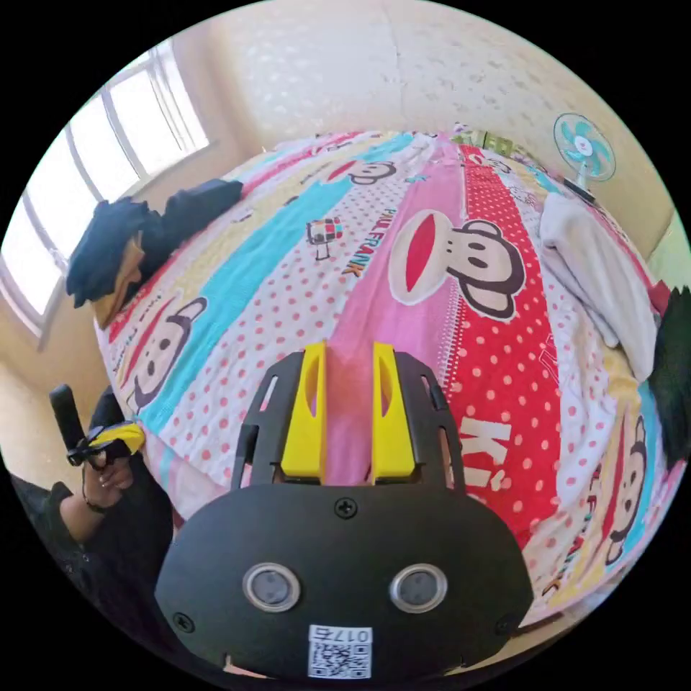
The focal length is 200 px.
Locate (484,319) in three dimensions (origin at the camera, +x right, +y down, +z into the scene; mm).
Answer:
(142, -35, 175)

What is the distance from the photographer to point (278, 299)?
221 millimetres

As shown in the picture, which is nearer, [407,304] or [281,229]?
[407,304]

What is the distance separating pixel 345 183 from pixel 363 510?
0.542 meters

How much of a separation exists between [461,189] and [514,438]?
19.30 inches

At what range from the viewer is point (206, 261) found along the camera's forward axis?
0.303 metres

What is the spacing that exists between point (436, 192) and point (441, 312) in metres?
0.337

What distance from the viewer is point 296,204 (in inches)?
13.63

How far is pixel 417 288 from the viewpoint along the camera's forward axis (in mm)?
204

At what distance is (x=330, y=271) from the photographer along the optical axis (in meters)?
0.231

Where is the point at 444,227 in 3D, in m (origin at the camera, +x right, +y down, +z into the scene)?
(0.156, -0.196, 0.258)

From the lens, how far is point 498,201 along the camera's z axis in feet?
0.906

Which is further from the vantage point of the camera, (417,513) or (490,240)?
(490,240)

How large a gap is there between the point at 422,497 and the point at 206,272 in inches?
15.58

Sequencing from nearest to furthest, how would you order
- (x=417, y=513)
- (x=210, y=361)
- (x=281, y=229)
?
(x=417, y=513), (x=210, y=361), (x=281, y=229)

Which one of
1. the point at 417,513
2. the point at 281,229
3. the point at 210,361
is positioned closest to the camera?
the point at 417,513

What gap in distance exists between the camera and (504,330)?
0.166 metres

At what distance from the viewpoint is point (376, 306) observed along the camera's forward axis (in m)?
0.199

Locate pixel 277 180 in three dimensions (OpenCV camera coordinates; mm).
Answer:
(-209, -535, 467)

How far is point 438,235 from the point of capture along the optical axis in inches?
9.85

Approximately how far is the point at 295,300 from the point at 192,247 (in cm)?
39.5

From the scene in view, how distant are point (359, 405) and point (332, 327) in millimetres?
81
